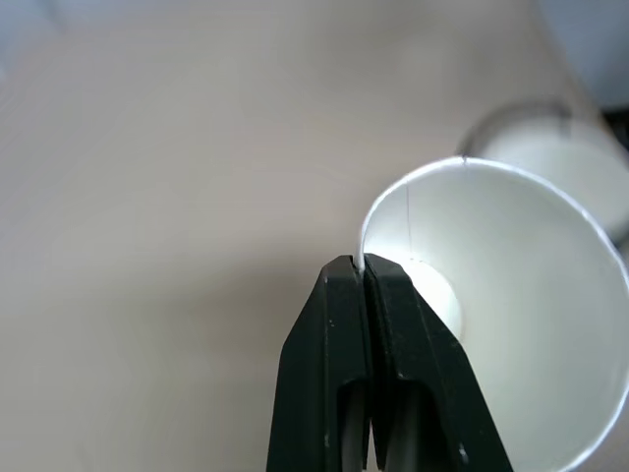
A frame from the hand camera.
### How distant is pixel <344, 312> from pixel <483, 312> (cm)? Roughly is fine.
Roughly 9cm

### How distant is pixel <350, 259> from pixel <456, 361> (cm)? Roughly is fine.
Roughly 4cm

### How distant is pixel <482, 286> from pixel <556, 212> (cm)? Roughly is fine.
Roughly 4cm

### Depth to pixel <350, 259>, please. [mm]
Roughly 90mm

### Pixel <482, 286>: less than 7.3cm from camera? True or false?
False

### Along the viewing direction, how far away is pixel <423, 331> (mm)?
Roughly 64mm

